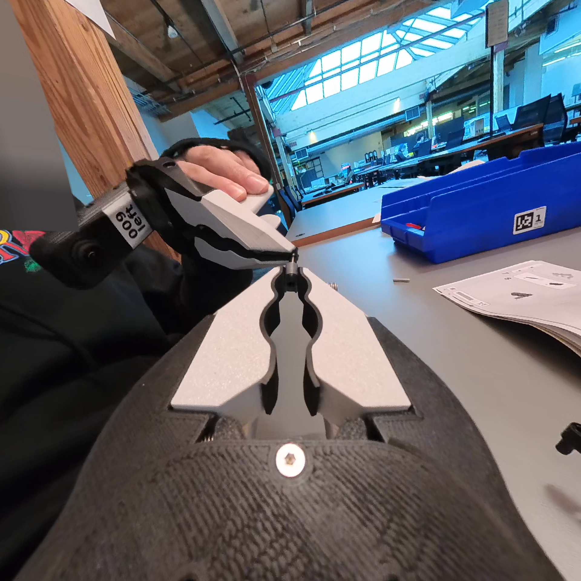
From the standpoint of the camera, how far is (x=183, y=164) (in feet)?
0.615

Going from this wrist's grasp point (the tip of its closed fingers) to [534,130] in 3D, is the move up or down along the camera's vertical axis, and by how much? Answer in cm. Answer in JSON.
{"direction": "up", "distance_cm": 165.9}

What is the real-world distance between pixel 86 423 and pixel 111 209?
16.9cm

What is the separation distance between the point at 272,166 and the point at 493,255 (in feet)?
16.201

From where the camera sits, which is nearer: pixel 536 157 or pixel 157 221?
pixel 157 221

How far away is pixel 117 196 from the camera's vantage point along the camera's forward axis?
0.659ft

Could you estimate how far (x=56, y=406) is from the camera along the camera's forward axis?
7.59 inches

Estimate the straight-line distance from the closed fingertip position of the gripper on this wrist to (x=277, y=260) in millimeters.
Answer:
10

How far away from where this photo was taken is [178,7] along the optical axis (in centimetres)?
311.5

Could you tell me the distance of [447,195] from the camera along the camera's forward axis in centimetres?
32.6

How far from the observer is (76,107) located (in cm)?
63.4

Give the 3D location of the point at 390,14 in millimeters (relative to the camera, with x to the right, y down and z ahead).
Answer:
(1613, -4457, 3930)

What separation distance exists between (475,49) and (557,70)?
1.498 metres

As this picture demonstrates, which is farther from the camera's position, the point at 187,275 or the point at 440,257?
the point at 440,257

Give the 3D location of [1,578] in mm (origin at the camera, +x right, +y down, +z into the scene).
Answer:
(-161, 161, 136)

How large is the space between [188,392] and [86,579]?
0.034 m

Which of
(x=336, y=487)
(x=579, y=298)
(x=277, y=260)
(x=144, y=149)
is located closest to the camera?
(x=336, y=487)

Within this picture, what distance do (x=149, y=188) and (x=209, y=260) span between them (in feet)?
0.222

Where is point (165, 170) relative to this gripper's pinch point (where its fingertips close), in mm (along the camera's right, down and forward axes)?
(-81, -63, 5)

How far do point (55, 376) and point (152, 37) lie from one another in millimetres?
5191

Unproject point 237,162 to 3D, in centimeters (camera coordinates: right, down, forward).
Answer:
(-4.2, -10.0, 19.2)

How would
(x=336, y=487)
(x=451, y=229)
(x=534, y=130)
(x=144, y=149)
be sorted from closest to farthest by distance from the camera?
(x=336, y=487), (x=451, y=229), (x=144, y=149), (x=534, y=130)

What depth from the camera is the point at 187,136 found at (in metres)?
4.804

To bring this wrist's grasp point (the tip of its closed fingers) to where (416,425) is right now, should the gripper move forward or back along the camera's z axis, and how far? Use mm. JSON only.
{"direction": "back", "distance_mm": 93}

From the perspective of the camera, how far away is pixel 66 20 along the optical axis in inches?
23.25

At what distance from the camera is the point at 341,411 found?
6.8cm

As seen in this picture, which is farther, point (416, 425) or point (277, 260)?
point (277, 260)
